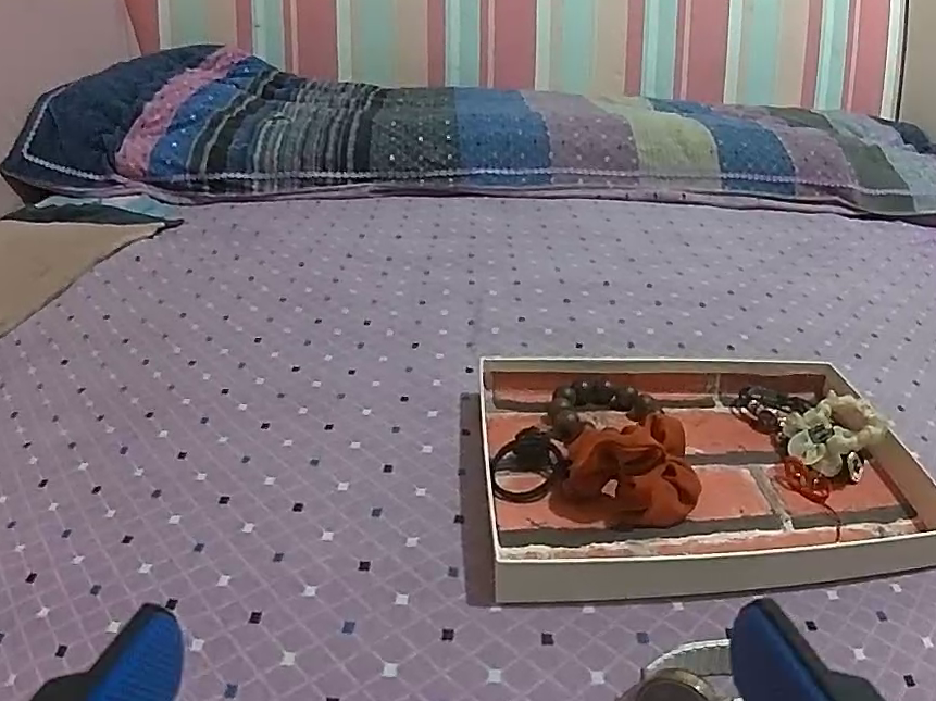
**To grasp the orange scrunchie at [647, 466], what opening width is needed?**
Looks like 8.7 cm.

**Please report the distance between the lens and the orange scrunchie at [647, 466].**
The depth is 40.7 cm.

